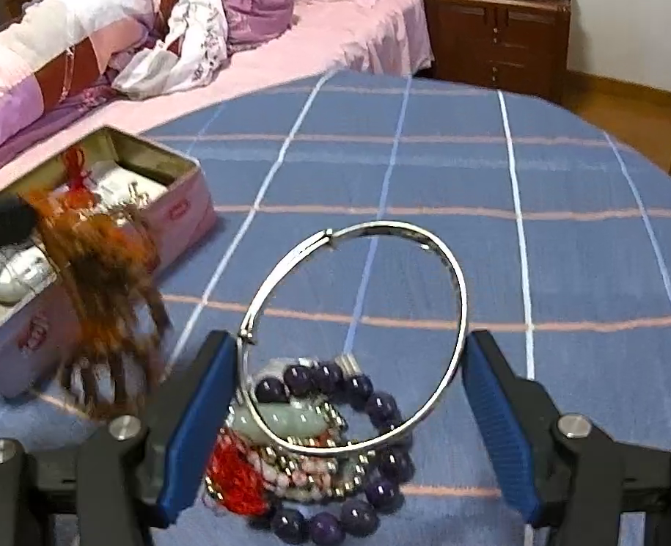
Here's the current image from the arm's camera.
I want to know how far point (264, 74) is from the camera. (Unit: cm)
91.3

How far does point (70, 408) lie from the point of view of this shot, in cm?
20.9

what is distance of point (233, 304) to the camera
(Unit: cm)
25.4

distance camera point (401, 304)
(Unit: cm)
24.1

